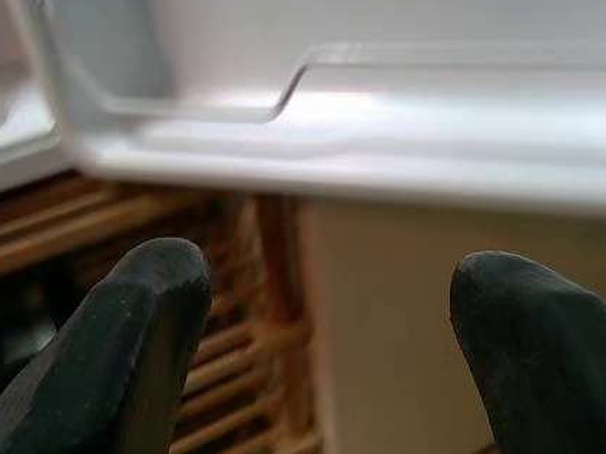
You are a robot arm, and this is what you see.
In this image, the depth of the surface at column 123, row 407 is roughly 6.0 cm.
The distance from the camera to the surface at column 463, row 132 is 20.4 cm.
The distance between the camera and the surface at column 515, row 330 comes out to 7.9 cm.
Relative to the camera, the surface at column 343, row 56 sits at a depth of 23.7 cm.
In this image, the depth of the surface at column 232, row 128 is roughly 23.1 cm.
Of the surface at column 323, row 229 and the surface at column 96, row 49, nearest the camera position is the surface at column 96, row 49.
